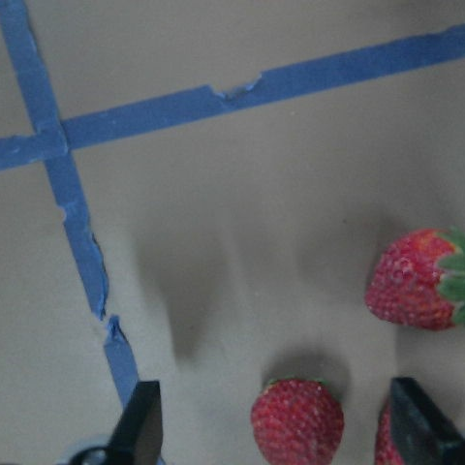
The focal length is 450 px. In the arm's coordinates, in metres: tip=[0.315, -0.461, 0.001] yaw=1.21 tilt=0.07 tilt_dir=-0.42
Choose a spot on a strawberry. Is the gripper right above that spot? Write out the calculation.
Strawberry: pixel (297, 417)
Spot straight below the gripper: (273, 395)
Gap right in the picture ≈ 0.007 m
Gap up in the picture ≈ 0.002 m
Picture right, in the arm's axes = (cos(yaw), sin(yaw)) = (cos(1.21), sin(1.21)) = (0.353, 0.936)
Picture up, in the arm's axes = (-sin(yaw), cos(yaw)) = (-0.936, 0.353)
Move = gap right · picture right + gap up · picture up = 0.007 · (0.353, 0.936) + 0.002 · (-0.936, 0.353) = (0.001, 0.007) m
New position = tip + move = (0.315, -0.461) + (0.001, 0.007) = (0.316, -0.454) m
Distance to move = √(0.001² + 0.007²) = 0.007 m
Lined up (within 0.02 m)? 0.007 < 0.02, so yes
